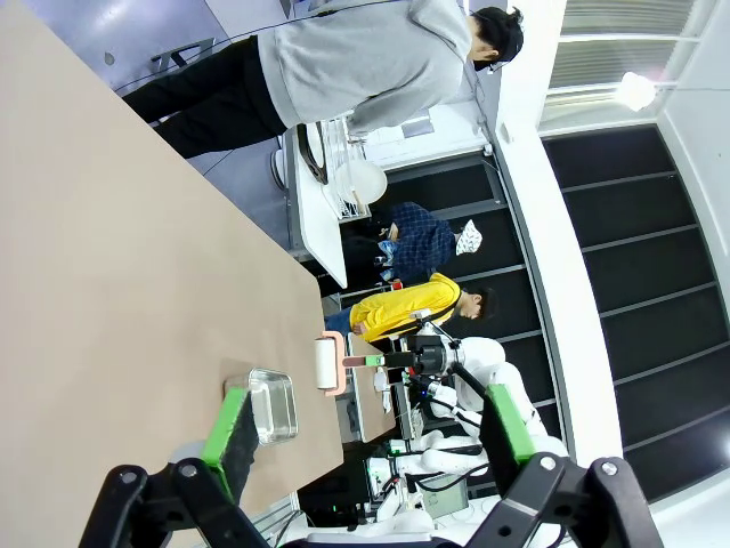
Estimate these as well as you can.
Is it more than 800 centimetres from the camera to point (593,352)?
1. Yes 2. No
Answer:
2. No
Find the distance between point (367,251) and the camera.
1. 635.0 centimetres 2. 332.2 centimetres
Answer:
2. 332.2 centimetres
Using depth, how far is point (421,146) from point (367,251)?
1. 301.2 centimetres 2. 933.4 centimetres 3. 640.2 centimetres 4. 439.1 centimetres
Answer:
1. 301.2 centimetres
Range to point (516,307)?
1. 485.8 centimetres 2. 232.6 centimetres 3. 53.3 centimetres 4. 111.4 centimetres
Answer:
1. 485.8 centimetres
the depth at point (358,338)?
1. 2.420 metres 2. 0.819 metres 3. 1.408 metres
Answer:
1. 2.420 metres
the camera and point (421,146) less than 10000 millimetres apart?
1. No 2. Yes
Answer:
2. Yes
